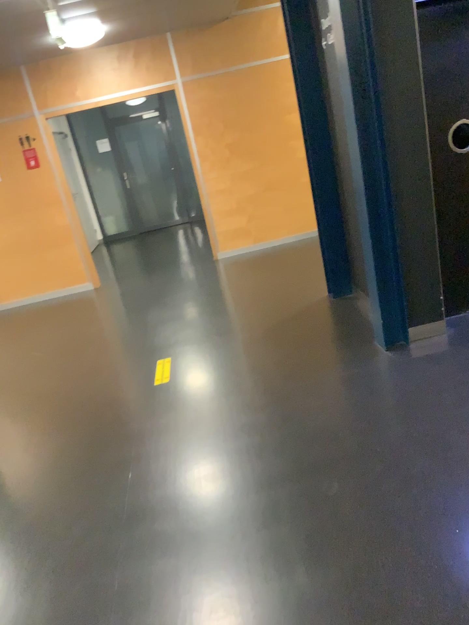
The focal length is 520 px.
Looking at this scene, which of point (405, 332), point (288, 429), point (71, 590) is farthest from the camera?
point (405, 332)

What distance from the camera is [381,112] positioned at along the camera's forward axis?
2.78 metres

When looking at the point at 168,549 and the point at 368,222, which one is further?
the point at 368,222

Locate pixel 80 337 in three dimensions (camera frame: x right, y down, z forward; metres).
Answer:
(-1.37, 0.28, 4.67)

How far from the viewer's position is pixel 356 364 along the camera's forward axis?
3059mm

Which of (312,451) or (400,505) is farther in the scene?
(312,451)

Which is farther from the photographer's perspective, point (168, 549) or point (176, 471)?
point (176, 471)

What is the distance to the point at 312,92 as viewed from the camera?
3.74 meters

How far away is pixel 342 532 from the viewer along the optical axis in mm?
1878

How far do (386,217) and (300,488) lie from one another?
1595 mm

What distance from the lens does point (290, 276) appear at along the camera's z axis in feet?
16.3

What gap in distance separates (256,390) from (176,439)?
57cm

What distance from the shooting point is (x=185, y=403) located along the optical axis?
3.06 m

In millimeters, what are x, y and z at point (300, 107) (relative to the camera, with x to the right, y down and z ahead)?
(491, -1450, 3816)

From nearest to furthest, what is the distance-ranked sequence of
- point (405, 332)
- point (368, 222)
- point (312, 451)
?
1. point (312, 451)
2. point (368, 222)
3. point (405, 332)

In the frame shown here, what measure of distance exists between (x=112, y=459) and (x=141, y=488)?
1.14 feet

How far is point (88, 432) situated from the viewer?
117 inches

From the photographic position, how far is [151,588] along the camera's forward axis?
1828mm

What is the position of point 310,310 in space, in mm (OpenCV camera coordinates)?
(595, 34, 4039)

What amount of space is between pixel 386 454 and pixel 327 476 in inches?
10.7

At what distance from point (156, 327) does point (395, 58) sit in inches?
106

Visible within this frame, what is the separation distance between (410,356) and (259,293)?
6.09ft

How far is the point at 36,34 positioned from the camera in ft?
14.7
